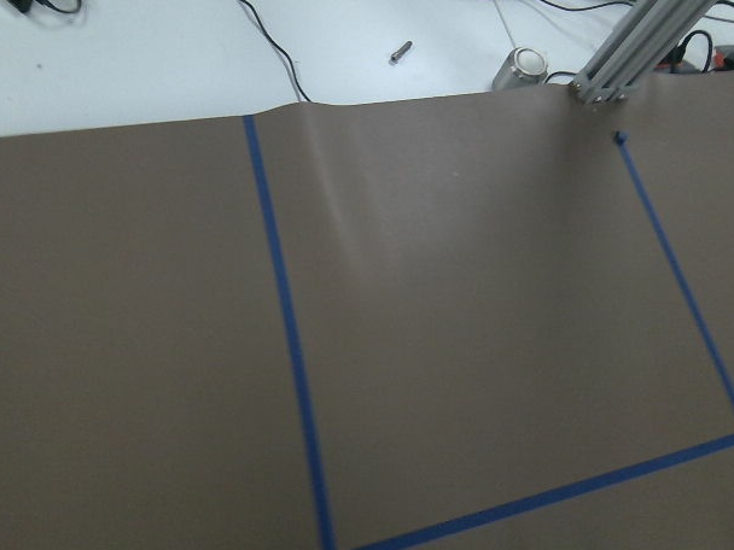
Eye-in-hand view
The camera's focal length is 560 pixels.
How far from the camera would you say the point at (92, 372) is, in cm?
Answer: The camera is 42.2 cm from the point at (92, 372).
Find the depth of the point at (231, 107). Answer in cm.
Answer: Estimated at 65.7 cm.
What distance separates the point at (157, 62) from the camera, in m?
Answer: Maybe 0.659 m.
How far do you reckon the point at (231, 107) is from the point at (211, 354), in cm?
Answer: I get 33.6 cm.
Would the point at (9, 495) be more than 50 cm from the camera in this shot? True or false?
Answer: false
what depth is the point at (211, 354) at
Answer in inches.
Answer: Estimated at 17.6 in.
